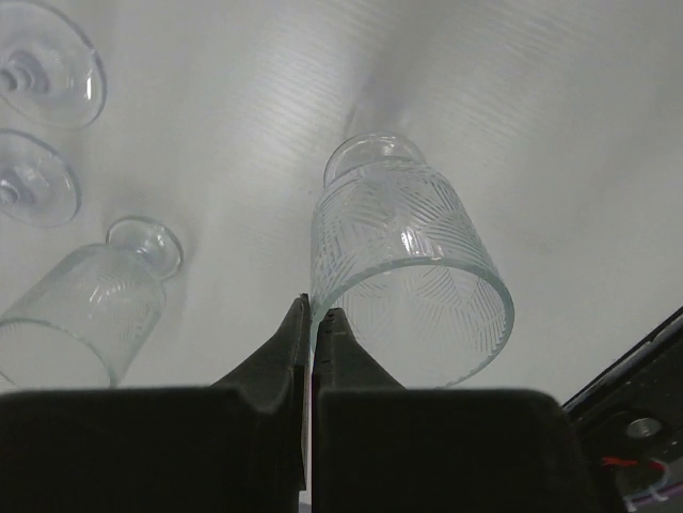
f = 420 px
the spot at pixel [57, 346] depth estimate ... 22 centimetres
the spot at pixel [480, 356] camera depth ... 15 centimetres
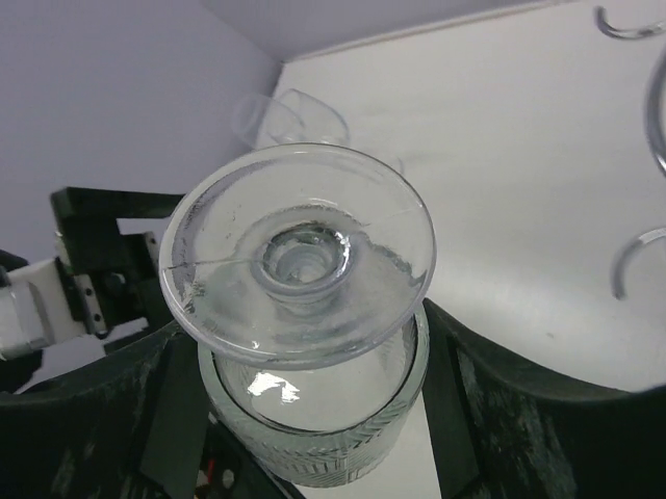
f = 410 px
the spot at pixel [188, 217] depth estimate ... 10 centimetres
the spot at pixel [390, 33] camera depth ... 69 centimetres
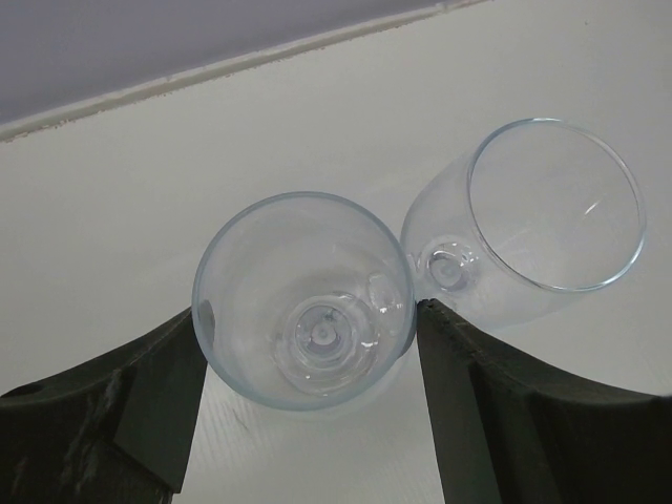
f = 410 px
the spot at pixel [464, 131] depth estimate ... 37 centimetres
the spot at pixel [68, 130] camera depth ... 33 centimetres
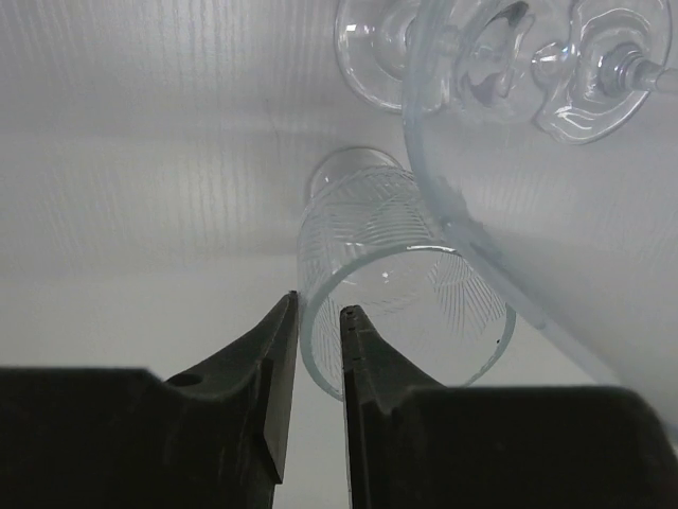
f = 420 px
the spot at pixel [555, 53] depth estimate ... 20 centimetres
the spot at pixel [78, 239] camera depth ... 22 centimetres
